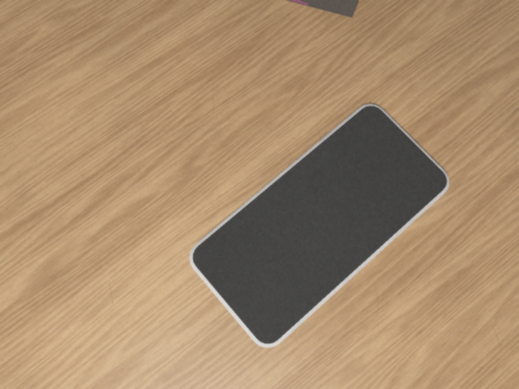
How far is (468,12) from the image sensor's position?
0.378 meters

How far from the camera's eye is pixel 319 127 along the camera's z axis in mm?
354

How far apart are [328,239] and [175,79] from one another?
148mm

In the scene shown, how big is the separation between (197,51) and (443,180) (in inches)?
7.22

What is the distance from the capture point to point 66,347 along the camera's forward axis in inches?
12.41

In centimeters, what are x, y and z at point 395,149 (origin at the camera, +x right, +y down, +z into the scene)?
(8.6, -2.9, 34.1)

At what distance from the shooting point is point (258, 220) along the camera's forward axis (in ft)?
1.077

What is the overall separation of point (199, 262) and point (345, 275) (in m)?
0.087

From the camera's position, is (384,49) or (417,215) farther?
(384,49)

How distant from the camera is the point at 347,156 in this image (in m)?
0.340

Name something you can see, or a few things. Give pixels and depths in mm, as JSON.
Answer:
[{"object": "phone", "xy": [318, 224], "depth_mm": 328}]

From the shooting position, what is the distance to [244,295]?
0.316m

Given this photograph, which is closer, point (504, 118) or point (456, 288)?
point (456, 288)

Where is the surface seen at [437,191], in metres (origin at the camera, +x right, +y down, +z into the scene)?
(0.110, -0.002, 0.334)

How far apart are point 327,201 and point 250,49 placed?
120 mm

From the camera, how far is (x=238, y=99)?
1.176 feet

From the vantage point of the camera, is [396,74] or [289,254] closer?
[289,254]

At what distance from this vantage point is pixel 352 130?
0.344 meters
